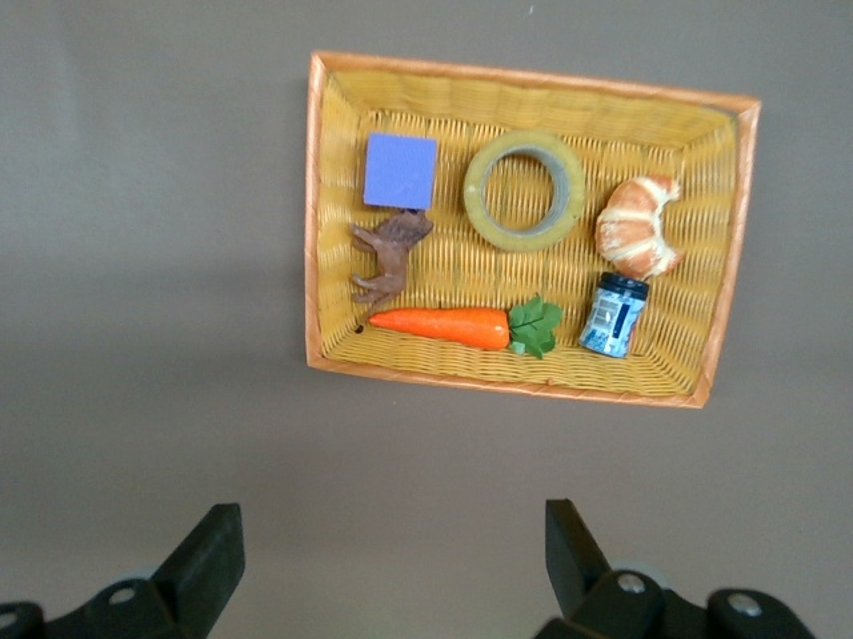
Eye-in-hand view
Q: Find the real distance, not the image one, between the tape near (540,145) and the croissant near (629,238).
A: 120 millimeters
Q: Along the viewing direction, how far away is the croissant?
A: 480 millimeters
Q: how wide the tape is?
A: 109 millimeters
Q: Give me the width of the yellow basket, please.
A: 392 millimeters
